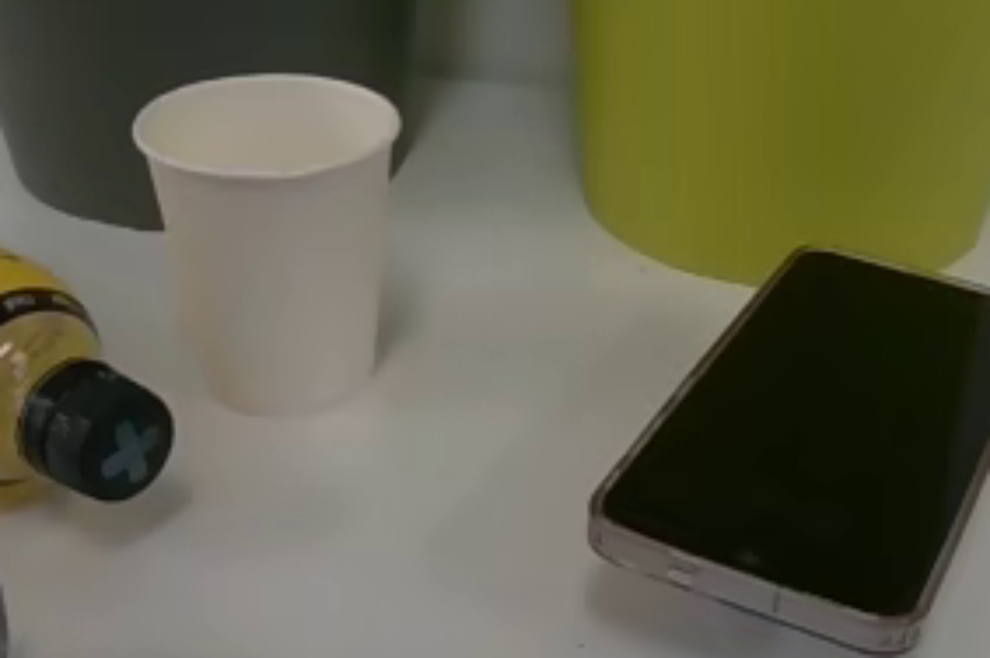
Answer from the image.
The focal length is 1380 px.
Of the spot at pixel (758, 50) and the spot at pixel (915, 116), the spot at pixel (915, 116) is lower.
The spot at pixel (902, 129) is 0.061 meters above the tabletop.
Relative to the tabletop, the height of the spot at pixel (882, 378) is 0.039 meters.
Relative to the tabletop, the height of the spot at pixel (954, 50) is 0.088 meters.
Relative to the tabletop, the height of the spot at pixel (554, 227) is 0.000 meters.
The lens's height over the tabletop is 0.229 meters.
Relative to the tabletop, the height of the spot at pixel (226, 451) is 0.000 meters.
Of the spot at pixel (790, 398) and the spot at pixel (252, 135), the spot at pixel (252, 135) is higher.
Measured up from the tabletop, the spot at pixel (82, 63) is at 0.062 meters.
